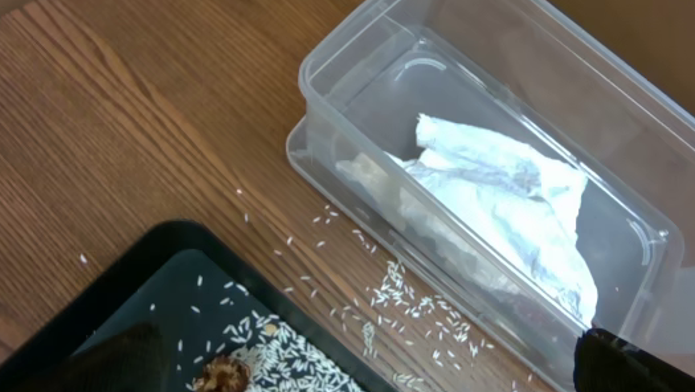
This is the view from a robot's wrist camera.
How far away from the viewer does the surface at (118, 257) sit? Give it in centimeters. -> 30.1 cm
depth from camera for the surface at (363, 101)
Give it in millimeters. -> 369 mm
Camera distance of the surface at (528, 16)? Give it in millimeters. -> 314 mm
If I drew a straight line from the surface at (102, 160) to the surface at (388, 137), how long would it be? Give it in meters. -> 0.218 m
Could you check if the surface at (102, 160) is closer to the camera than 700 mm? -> Yep
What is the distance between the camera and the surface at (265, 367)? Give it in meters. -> 0.288 m
